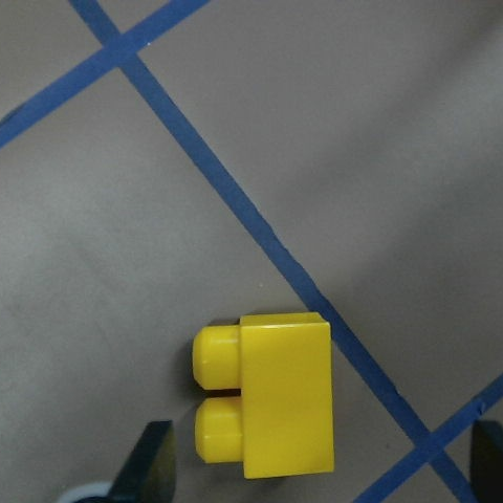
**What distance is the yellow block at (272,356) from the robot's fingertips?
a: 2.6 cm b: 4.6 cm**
b

